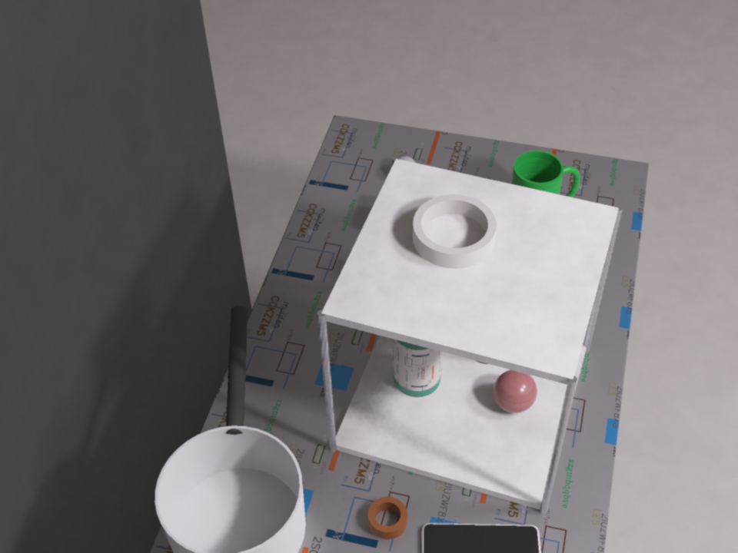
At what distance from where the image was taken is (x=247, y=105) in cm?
296.6

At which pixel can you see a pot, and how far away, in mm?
(232, 480), 1303 mm

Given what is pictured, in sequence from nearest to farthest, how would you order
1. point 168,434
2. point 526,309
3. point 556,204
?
point 526,309 → point 556,204 → point 168,434

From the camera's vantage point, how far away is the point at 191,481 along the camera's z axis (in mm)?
1283

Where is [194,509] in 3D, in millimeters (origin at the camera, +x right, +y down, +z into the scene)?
(-216, 289, 1277)

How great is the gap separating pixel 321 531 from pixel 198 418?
835 mm

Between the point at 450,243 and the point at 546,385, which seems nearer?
the point at 450,243

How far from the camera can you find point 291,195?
2.72 metres

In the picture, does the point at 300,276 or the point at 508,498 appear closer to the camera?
the point at 508,498

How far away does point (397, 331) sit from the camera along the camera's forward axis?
1.10 metres

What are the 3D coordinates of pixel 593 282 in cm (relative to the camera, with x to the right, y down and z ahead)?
(24.9, 0.6, 114.4)

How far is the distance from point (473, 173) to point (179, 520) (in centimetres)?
73.4

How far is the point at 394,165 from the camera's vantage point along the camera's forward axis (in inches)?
50.16

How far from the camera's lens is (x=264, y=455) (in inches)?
50.37

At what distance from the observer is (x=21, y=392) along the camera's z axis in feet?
4.34

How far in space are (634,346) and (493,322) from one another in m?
1.36

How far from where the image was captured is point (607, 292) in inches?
58.97

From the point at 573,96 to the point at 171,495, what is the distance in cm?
206.2
